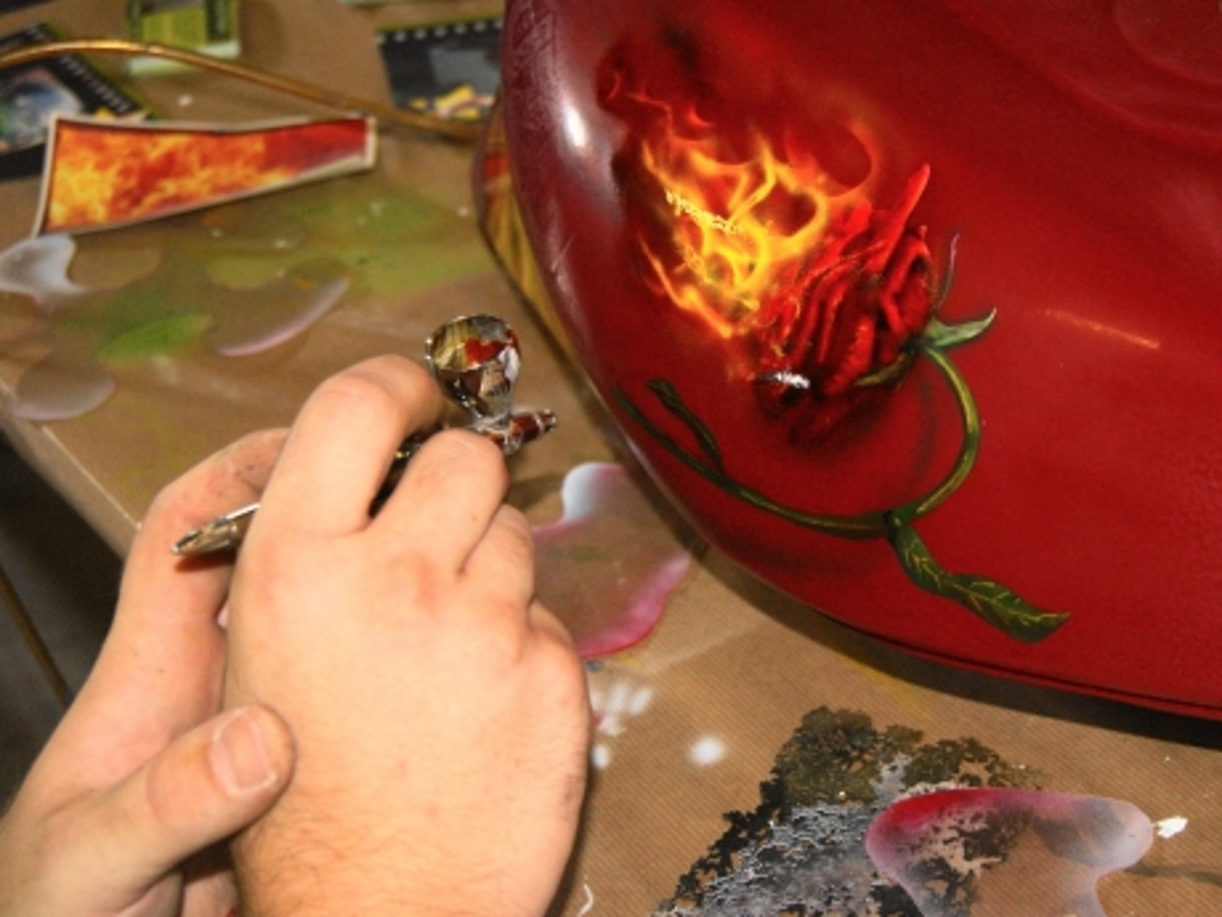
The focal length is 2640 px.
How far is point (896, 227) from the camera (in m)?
0.75
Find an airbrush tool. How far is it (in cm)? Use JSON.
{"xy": [463, 381], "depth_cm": 76.4}
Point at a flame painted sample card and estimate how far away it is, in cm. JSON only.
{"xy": [187, 166], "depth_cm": 107.5}
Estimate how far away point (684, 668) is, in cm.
84.8
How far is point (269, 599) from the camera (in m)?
0.70
